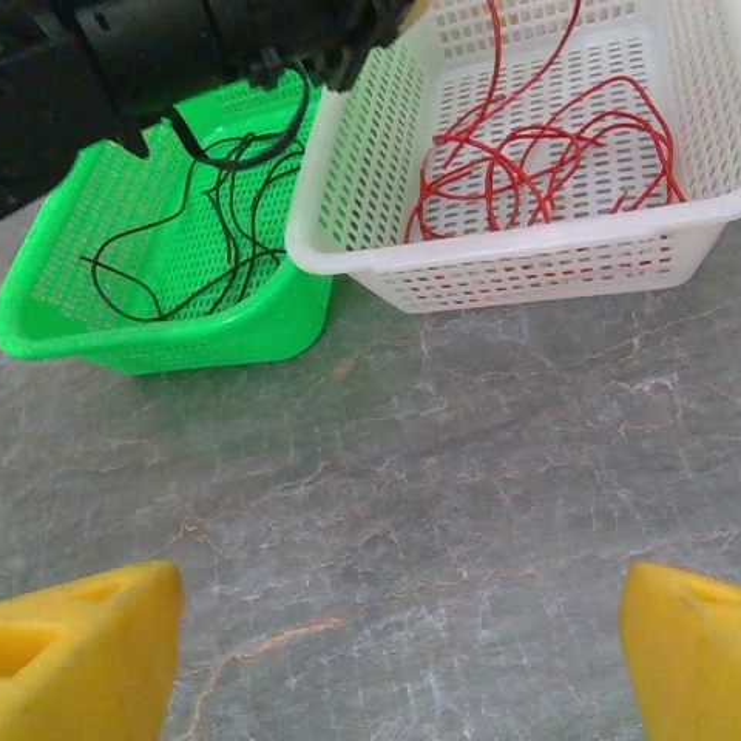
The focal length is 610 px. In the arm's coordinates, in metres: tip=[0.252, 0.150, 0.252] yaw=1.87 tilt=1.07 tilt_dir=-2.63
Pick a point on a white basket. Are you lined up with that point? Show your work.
White basket: pixel (698, 54)
Going straight down, the gripper lands at: (587, 702)
Offset right in the picture ≈ 0.134 m
Offset up in the picture ≈ 0.356 m
Picture right, in the arm's axes = (cos(yaw), sin(yaw)) = (cos(1.87), sin(1.87)) = (-0.295, 0.956)
Picture up, in the arm's axes = (-sin(yaw), cos(yaw)) = (-0.956, -0.295)
Move = offset right × picture right + offset up × picture up = 0.134 × (-0.295, 0.956) + 0.356 × (-0.956, -0.295) = (-0.380, 0.023) m
Target = tip + move = (0.252, 0.150) + (-0.380, 0.023) = (-0.128, 0.173) m
Distance to move = √((-0.380)² + 0.023²) = 0.381 m
Lined up (within 0.02 m)? 0.381 ≥ 0.02, so no
